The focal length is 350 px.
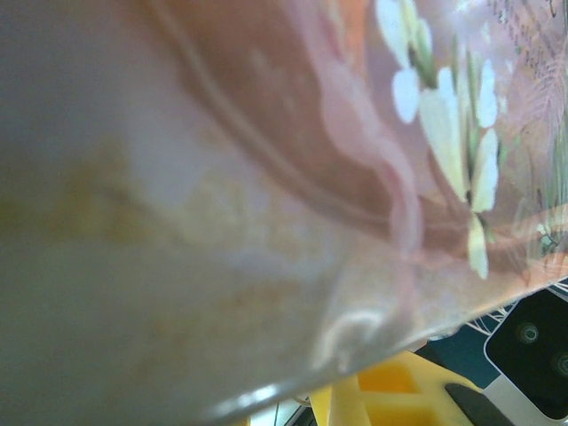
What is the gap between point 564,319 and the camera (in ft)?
0.472

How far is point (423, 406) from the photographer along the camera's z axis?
0.186 feet

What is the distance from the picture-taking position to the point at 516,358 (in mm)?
151

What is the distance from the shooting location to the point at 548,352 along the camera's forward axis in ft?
0.473

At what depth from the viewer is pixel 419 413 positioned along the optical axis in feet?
0.181
